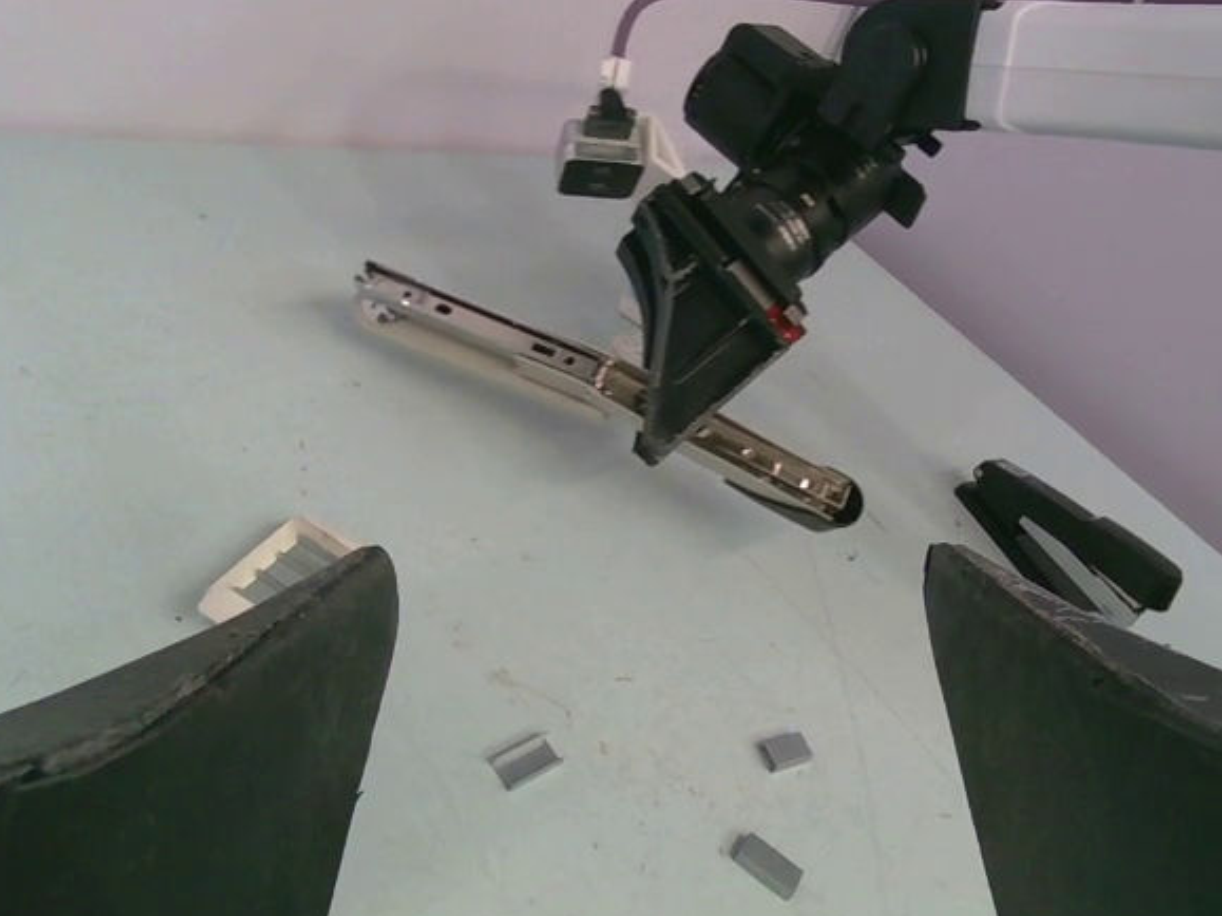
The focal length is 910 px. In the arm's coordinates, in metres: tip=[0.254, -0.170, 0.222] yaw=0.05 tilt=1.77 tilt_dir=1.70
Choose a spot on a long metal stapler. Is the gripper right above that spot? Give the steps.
Long metal stapler: pixel (406, 311)
Going straight down, the gripper lands: below the image
Gap right in the image ~ -0.079 m
Gap up in the image ~ 0.306 m
Image right, in the arm's axes = (cos(yaw), sin(yaw)) = (cos(0.05), sin(0.05)) = (0.999, 0.050)
Image up, in the arm's axes = (-sin(yaw), cos(yaw)) = (-0.050, 0.999)
Move = gap right * image right + gap up * image up = -0.079 * (0.999, 0.050) + 0.306 * (-0.050, 0.999) = (-0.094, 0.302) m
New position = tip + move = (0.254, -0.170) + (-0.094, 0.302) = (0.160, 0.132) m
Length of the move = sqrt((-0.094)**2 + 0.302**2) = 0.316 m
Lined up (within 0.02 m)? 0.316 >= 0.02, so no
